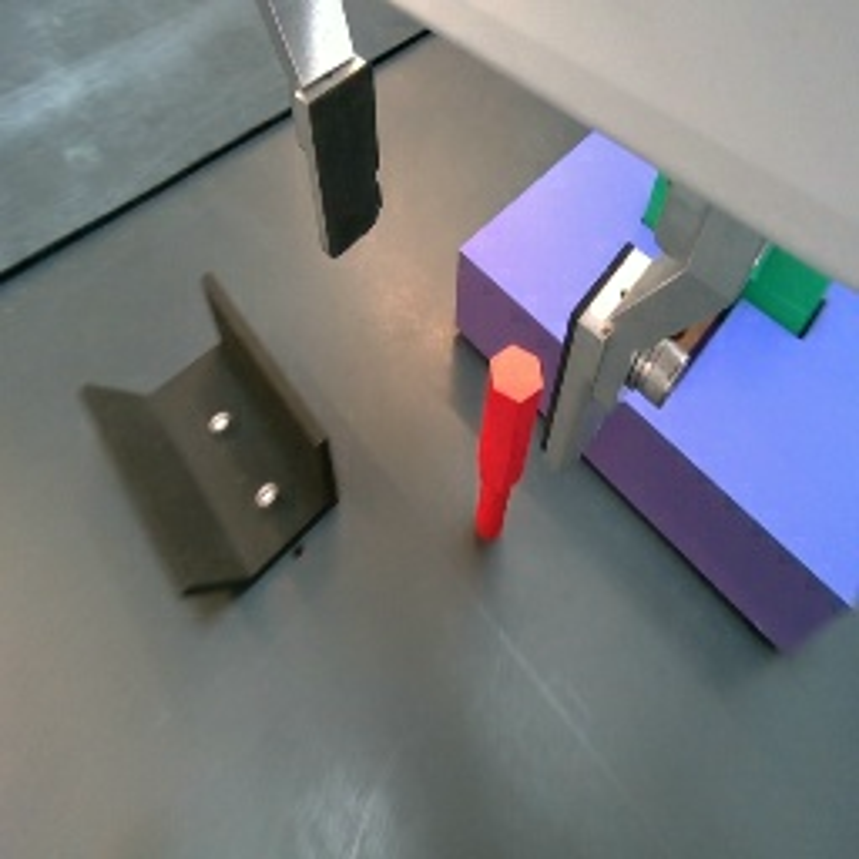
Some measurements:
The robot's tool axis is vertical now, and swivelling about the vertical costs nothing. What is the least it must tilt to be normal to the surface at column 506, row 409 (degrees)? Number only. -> 90
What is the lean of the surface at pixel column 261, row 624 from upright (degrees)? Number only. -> 90
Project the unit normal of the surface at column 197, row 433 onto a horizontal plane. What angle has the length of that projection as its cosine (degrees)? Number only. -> 89
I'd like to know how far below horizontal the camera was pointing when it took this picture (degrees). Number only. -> 55
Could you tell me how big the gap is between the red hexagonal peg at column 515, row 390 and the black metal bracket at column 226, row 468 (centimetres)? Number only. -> 7.4
